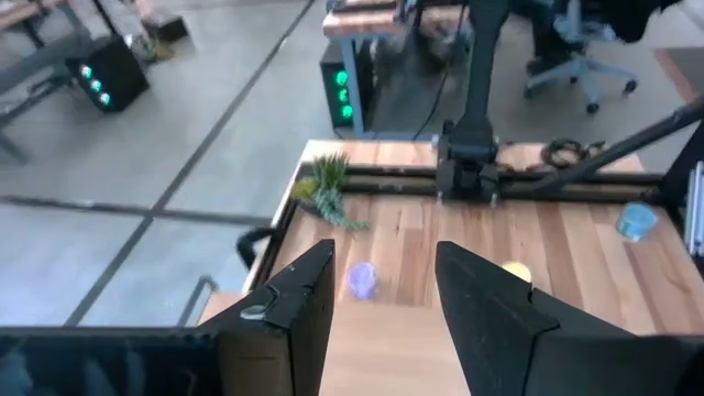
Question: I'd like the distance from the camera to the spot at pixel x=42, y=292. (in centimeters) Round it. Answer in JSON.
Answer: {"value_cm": 186}

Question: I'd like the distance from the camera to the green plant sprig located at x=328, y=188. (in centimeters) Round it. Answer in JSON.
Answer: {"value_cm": 71}

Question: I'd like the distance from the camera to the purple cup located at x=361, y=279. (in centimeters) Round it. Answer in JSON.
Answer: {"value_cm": 61}

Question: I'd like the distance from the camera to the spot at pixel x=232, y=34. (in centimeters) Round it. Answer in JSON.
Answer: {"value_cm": 418}

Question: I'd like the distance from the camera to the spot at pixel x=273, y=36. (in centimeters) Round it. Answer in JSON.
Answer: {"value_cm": 395}

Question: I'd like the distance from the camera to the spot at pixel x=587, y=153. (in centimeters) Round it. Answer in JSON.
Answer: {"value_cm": 76}

